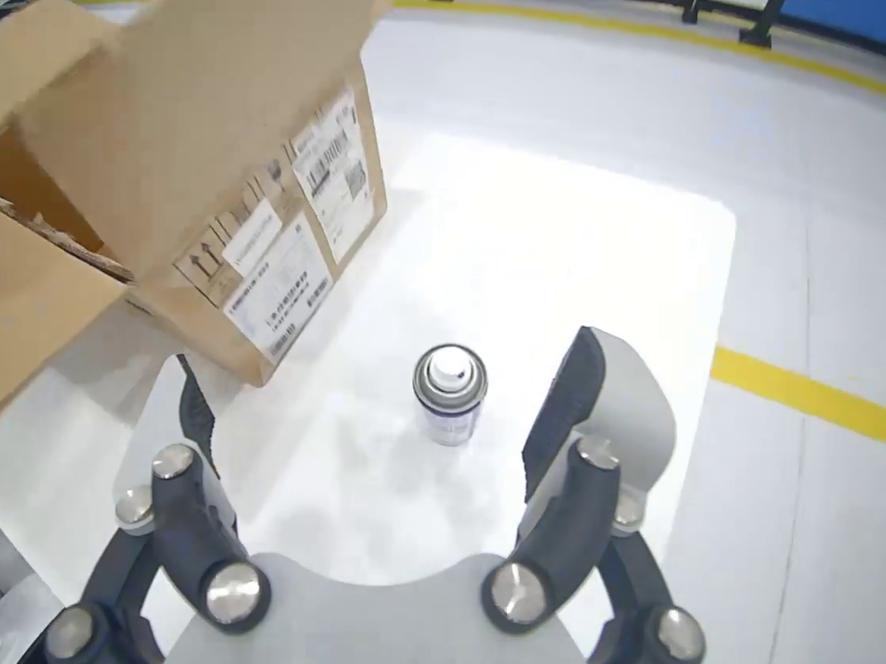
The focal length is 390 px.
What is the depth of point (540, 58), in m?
1.61
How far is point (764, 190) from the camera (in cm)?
113.8
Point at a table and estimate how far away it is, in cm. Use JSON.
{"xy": [570, 255], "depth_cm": 35.7}
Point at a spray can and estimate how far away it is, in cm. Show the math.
Location: (449, 393)
Edges: (414, 394), (486, 394)
Size in the image = 486 − 414 = 72 px
True size ≈ 4.0 cm
Depth = focal length × true size ÷ size in the image = 390 × 4.0 ÷ 72 = 21.7 cm
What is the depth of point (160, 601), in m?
0.28
